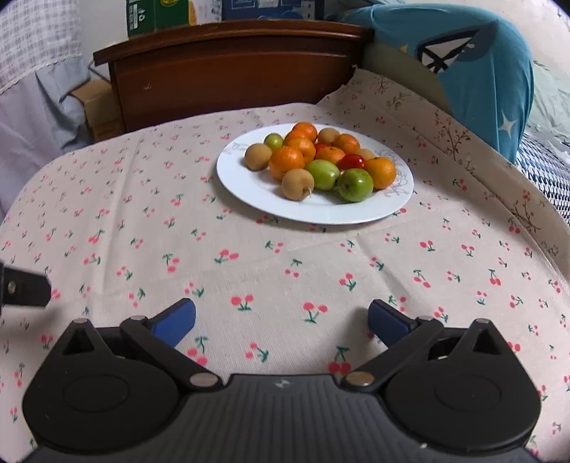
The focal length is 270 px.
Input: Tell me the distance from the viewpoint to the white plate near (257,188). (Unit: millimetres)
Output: Approx. 234 millimetres
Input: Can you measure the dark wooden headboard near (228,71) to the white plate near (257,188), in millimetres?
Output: Approx. 294 millimetres
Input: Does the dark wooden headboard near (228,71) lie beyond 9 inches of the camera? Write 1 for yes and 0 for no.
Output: 1
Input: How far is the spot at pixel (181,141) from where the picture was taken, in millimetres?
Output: Approx. 332 millimetres
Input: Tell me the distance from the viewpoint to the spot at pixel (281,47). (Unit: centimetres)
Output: Approx. 36.5 centimetres
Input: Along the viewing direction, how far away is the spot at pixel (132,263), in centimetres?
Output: Approx. 18.1 centimetres
